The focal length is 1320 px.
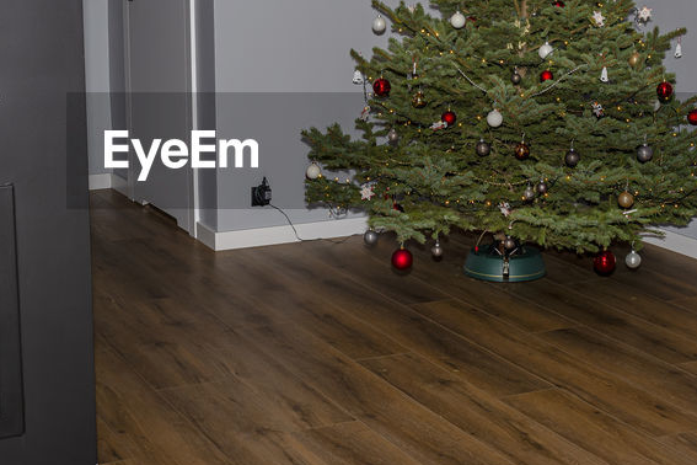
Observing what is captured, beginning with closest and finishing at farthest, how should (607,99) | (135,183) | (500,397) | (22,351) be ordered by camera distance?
(22,351)
(500,397)
(607,99)
(135,183)

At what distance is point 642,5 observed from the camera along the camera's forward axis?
5.51 metres

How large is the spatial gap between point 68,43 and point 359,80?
3047 mm

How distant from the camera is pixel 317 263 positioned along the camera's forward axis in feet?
17.6

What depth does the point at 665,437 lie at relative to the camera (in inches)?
142

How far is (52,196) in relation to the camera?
268 centimetres

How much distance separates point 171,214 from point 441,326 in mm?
1935

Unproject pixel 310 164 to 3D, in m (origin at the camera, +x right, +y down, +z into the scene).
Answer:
(-0.16, -0.28, 5.35)

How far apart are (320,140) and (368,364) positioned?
1376 millimetres

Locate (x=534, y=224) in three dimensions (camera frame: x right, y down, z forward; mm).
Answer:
(650, -30, 4654)

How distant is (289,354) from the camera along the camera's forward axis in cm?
426

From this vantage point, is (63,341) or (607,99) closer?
(63,341)

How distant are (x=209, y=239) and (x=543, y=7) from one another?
1.82m

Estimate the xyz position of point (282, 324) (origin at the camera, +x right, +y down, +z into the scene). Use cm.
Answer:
(-23, 31, 457)

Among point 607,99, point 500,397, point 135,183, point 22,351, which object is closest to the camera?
point 22,351

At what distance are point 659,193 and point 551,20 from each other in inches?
28.1

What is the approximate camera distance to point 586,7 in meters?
4.57

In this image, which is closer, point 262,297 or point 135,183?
point 262,297

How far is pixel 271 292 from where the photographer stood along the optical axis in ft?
16.3

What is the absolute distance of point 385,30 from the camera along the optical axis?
16.7ft

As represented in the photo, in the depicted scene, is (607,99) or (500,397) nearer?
(500,397)

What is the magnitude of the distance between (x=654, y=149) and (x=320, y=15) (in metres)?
1.60

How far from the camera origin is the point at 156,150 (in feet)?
20.1
